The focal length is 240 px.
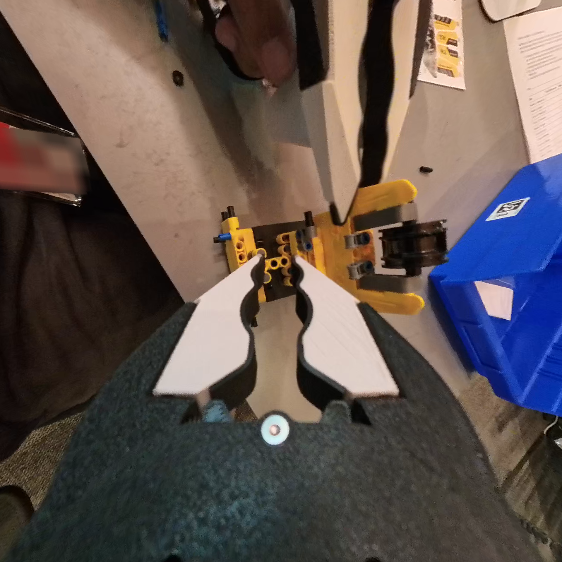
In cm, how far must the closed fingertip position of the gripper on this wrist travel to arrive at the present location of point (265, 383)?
12.4

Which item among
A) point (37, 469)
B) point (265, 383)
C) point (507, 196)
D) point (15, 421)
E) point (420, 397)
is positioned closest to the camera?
point (420, 397)

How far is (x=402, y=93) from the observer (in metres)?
0.123

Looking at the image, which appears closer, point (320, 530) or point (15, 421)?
point (320, 530)

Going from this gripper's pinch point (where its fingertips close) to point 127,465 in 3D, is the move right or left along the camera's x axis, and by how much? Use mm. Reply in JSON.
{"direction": "left", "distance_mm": 31}

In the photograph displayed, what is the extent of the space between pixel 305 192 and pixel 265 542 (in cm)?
22.2

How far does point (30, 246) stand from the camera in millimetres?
229

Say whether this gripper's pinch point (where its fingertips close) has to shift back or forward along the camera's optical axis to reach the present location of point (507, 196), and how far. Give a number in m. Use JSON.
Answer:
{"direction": "forward", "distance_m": 0.170}

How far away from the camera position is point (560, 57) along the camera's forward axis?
0.386 m

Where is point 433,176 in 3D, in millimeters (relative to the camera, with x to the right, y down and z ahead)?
(185, -127, 287)

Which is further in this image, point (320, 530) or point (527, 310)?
point (527, 310)

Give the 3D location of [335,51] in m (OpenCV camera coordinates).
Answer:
(0.021, -0.089, 0.092)

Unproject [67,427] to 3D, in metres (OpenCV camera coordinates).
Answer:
(-0.682, 0.467, 0.753)

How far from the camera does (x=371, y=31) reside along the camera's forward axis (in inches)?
4.46

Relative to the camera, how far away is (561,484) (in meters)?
2.248

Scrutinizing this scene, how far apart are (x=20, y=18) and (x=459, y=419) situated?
0.284 metres

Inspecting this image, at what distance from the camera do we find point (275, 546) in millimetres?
38

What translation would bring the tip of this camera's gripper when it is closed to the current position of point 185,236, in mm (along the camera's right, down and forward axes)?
(-73, -20, 28)

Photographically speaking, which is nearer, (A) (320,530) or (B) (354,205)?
(A) (320,530)

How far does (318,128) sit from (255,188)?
3.99 inches

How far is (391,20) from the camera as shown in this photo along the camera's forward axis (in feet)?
0.348

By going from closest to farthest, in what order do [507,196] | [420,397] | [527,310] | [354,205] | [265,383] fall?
1. [420,397]
2. [354,205]
3. [265,383]
4. [507,196]
5. [527,310]

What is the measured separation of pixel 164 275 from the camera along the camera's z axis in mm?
309

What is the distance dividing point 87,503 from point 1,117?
0.991 feet

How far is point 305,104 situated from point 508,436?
2831 millimetres

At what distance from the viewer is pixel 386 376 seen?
0.223 feet

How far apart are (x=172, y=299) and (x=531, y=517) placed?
11.402ft
